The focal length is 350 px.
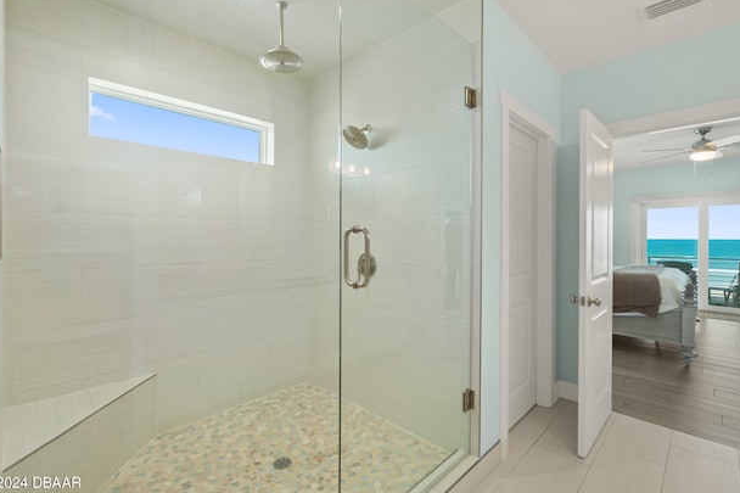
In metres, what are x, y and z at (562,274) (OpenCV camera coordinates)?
(1.54, 0.22, 2.74)

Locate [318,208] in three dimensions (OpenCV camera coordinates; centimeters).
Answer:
(-33, -24, 222)

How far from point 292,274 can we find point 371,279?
856mm

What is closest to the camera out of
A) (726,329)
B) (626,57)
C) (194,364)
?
(194,364)

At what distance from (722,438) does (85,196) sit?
3.82m

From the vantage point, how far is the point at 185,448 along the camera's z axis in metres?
1.87

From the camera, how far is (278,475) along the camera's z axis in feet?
5.83

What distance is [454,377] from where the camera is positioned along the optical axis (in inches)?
73.9

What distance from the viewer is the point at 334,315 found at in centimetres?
209

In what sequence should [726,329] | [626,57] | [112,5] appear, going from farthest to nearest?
1. [726,329]
2. [626,57]
3. [112,5]

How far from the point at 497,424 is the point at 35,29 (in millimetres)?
2939

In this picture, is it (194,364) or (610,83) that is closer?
(194,364)

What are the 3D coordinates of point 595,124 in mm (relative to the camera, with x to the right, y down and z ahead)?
(1424, -767, 2164)

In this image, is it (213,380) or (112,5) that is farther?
(213,380)

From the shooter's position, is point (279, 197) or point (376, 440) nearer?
point (376, 440)

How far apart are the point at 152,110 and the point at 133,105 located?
0.27ft

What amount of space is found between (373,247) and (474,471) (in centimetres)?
128

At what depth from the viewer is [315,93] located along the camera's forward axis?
6.87ft

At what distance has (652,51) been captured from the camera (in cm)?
238

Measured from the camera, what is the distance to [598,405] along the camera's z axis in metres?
2.19

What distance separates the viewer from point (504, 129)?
2.03 metres

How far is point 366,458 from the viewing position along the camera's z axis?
161 centimetres

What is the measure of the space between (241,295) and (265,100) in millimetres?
1207
